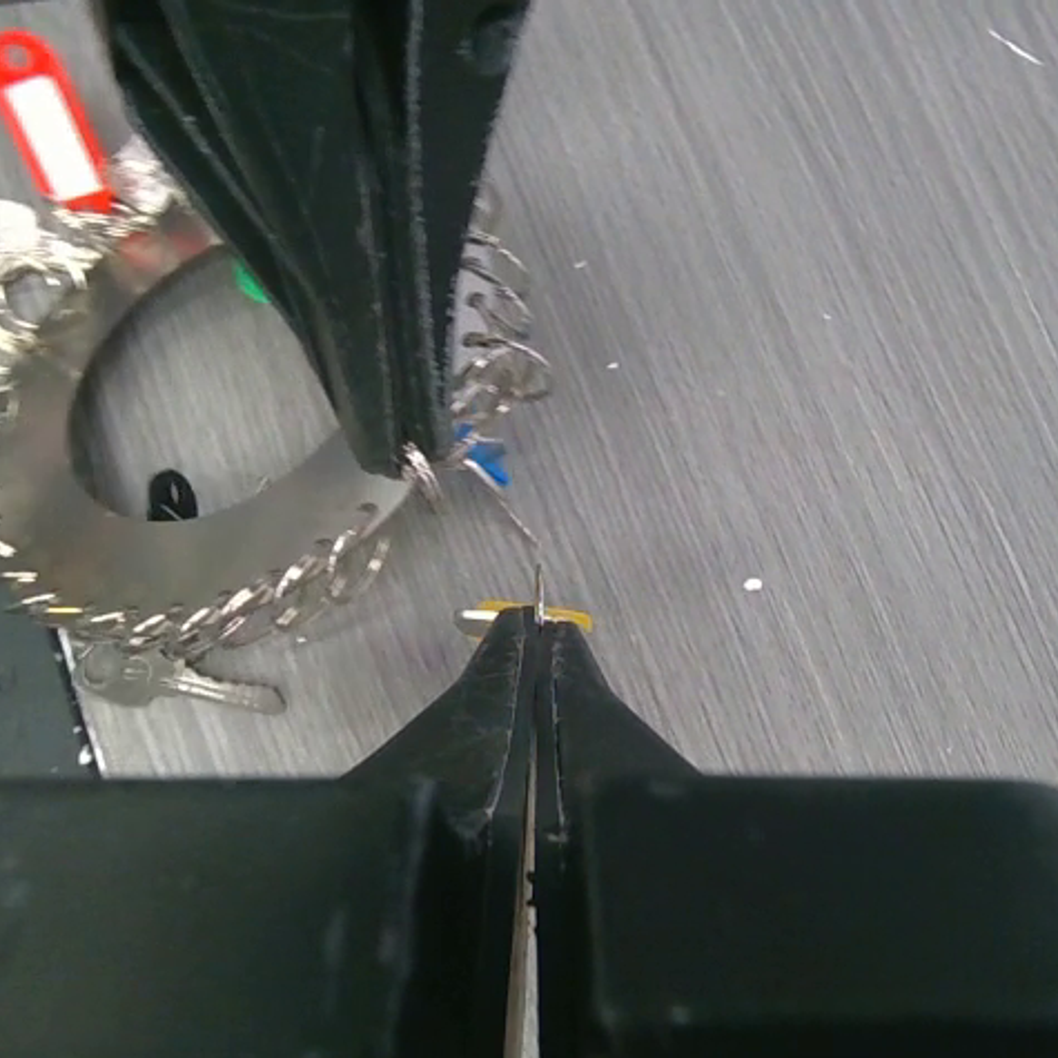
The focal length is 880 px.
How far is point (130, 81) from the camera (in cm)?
13.9
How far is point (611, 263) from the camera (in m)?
0.278
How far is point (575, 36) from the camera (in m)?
0.291
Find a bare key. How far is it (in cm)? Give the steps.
Location: (130, 680)
Opposite edges: (74, 671), (282, 699)
Apparent size = sqrt((282 - 74)^2 + (699 - 671)^2) = 210 px
Actual size ≈ 5.3 cm
Distance = focal length * actual size / apparent size = 880 * 5.3 / 210 = 22.2 cm
